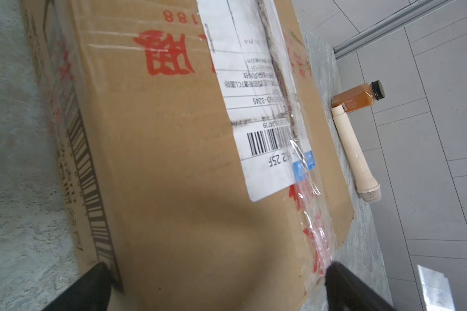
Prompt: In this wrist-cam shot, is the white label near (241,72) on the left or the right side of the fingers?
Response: right

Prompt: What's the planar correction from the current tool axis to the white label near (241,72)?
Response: right by 1.4 centimeters, then up by 6.7 centimeters

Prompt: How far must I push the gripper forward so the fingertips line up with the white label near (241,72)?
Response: 6.1 centimeters

